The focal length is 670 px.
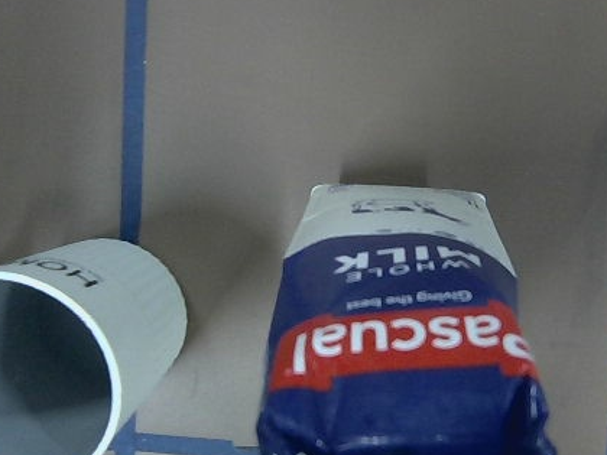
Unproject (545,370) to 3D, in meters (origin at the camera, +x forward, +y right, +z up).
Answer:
(0.318, 0.118, -0.070)

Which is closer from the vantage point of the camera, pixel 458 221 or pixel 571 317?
pixel 458 221

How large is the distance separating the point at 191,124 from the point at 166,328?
0.311 ft

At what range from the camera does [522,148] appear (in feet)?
1.001

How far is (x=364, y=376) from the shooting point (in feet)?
0.443

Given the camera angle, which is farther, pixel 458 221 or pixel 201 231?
pixel 201 231

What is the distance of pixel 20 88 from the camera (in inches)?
12.82

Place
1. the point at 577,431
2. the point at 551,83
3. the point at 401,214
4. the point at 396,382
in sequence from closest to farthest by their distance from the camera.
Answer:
1. the point at 396,382
2. the point at 401,214
3. the point at 551,83
4. the point at 577,431

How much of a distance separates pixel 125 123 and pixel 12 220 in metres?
0.074

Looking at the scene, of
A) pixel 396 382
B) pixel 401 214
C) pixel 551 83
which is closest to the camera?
pixel 396 382

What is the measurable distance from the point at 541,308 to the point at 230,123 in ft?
0.562

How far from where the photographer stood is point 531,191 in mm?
307

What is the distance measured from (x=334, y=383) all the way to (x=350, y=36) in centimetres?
20.8

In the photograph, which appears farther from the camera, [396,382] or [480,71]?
[480,71]

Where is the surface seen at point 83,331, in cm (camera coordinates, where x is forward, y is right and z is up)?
(34.1, -10.9, -5.2)

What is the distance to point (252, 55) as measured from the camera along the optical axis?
31.2 cm

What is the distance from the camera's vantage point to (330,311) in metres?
0.152

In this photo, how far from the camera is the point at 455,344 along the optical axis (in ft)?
0.453

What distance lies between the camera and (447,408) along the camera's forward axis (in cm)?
13.0

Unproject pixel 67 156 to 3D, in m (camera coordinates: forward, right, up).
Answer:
(0.328, -0.111, 0.033)

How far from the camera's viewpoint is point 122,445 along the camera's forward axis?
0.347 metres

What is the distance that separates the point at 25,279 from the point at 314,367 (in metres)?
0.142

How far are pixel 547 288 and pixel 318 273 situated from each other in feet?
0.596
